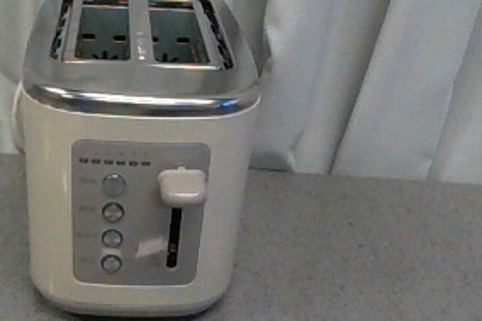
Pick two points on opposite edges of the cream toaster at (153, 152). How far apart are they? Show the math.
Real size ≈ 14.6 cm
Edges: (20, 141), (248, 160)
Size in pixels = sqrt((248 - 20)^2 + (160 - 141)^2) = 229 px
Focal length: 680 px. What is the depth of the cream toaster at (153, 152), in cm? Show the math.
Distance from the camera = focal length * real size / size in pixels = 680 * 14.6 / 229 = 43.4 cm
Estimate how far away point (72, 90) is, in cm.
39.7
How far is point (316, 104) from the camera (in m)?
0.667
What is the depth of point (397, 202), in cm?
67.4
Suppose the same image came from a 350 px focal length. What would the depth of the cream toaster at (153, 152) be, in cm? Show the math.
Distance from the camera = focal length * real size / size in pixels = 350 * 14.6 / 229 = 22.3 cm
